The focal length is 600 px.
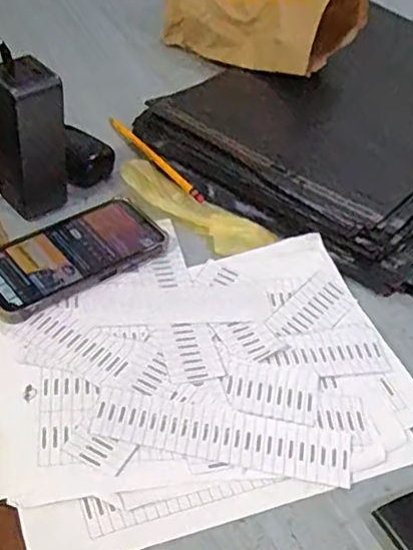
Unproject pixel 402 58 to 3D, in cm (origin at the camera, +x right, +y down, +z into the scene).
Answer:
(23.9, -26.1, 81.6)

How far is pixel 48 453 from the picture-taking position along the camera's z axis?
40.2cm

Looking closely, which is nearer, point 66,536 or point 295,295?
point 66,536

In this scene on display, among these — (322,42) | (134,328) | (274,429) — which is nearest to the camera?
(274,429)

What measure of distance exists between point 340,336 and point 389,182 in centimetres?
36.7

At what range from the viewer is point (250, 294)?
1.779 ft

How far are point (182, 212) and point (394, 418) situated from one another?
0.906ft

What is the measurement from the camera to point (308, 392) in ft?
1.554

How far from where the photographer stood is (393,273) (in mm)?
572

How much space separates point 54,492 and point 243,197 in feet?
1.137

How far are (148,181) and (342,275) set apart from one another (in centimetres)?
21.3

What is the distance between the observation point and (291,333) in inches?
20.20

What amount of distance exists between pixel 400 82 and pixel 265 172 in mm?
309

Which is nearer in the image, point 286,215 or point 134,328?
point 134,328

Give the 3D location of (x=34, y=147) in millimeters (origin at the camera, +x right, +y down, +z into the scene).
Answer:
(-154, -111, 542)

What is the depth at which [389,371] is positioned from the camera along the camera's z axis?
0.500 m

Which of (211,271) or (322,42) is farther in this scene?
(322,42)

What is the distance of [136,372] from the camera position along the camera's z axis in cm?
46.2

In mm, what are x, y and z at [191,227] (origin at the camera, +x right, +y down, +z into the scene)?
(-15, -43, 591)

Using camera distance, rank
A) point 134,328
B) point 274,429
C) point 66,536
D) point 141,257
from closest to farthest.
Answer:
point 66,536 → point 274,429 → point 134,328 → point 141,257

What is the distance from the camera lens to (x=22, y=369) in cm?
45.2

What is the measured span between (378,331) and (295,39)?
0.373 metres

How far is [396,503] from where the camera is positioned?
410 millimetres
